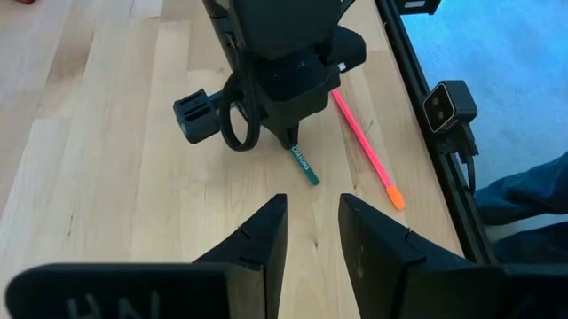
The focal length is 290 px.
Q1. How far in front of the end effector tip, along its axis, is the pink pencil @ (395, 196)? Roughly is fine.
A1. 7 inches

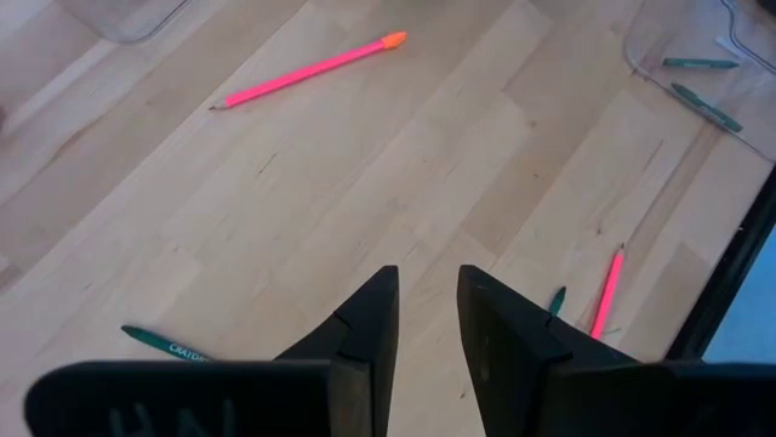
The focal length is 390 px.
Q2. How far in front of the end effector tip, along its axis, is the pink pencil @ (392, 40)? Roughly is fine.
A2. 12 inches

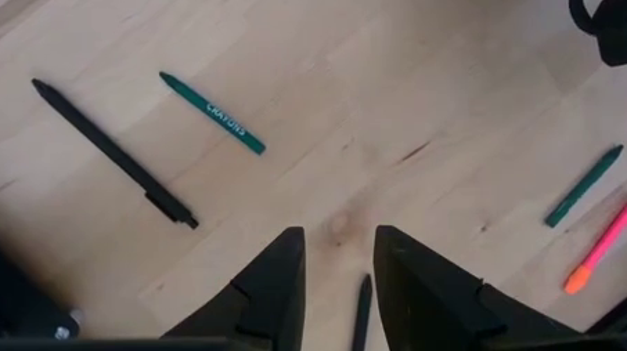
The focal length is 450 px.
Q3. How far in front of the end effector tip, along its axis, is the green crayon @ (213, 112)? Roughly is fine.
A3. 9 inches

